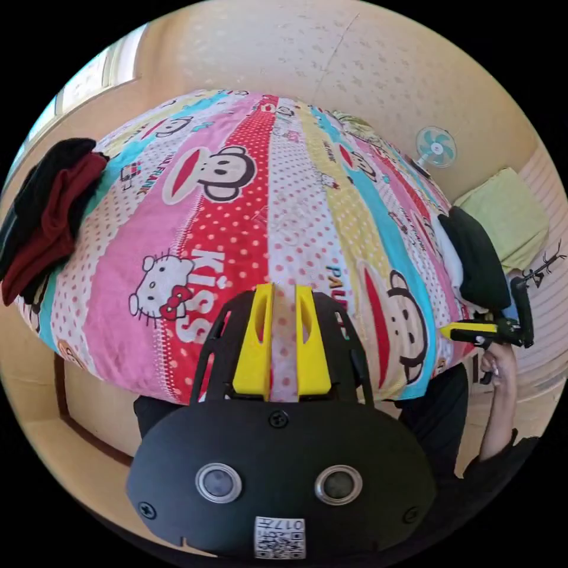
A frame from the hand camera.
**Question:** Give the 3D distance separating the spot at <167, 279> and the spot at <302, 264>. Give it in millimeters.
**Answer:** 167 millimeters

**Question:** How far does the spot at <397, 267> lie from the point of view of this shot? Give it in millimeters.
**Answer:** 299 millimeters

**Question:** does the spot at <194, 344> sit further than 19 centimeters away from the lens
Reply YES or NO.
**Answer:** NO

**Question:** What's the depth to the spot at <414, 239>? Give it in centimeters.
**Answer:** 38.7 centimeters

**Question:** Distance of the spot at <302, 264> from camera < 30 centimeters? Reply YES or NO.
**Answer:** YES

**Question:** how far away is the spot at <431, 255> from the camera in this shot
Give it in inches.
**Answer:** 15.2 inches

